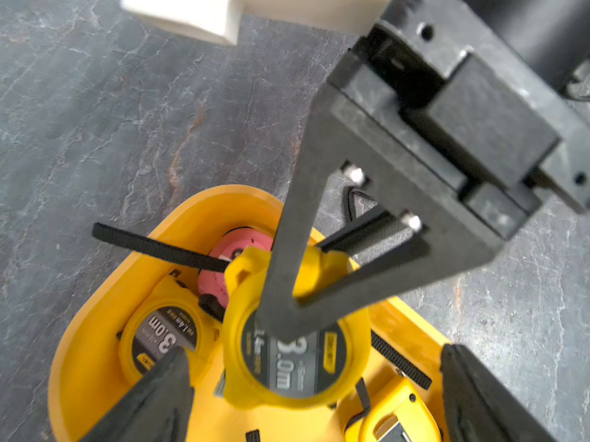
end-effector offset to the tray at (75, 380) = left 0.130 m, down 0.085 m, forward 0.053 m
